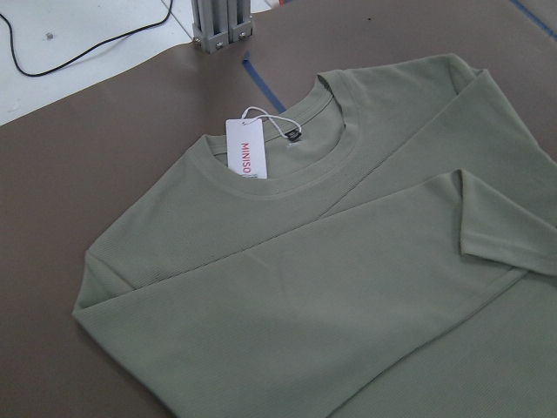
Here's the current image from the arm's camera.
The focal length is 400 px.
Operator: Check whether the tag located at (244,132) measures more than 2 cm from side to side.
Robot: yes
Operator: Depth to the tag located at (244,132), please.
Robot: 45.0 cm
